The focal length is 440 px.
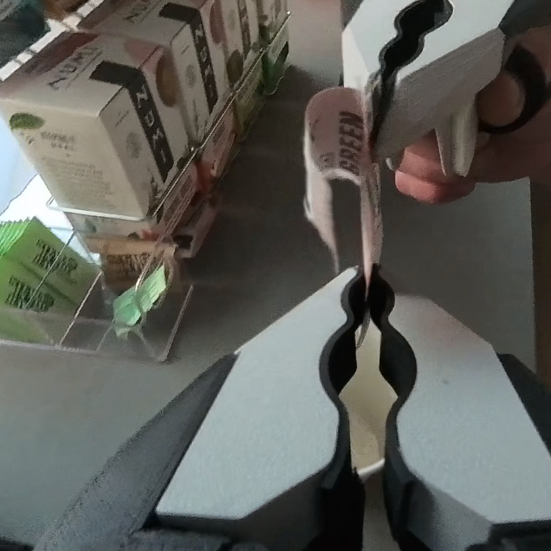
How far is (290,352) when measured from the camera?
0.096 m

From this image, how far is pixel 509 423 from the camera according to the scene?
69 millimetres

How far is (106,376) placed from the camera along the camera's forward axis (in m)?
0.352

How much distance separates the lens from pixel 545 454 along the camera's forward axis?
0.205 feet

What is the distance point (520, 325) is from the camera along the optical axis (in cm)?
34.4

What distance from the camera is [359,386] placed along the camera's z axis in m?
0.265

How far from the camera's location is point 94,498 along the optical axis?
0.071 metres

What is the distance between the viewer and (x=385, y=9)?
173 millimetres

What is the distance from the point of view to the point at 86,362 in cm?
36.1
